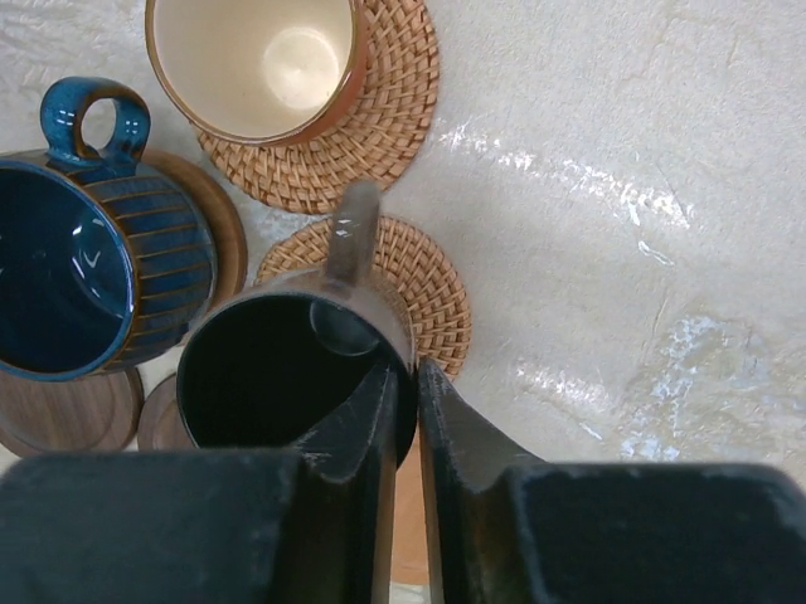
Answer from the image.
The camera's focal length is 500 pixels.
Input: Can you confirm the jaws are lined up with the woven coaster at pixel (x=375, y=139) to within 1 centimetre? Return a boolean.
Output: false
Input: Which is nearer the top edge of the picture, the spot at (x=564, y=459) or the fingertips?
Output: the fingertips
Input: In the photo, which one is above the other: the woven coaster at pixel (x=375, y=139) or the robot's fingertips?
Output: the woven coaster at pixel (x=375, y=139)
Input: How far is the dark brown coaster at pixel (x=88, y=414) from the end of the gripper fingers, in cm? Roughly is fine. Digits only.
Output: 19
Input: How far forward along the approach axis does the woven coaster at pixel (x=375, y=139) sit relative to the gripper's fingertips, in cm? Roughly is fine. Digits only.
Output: 10
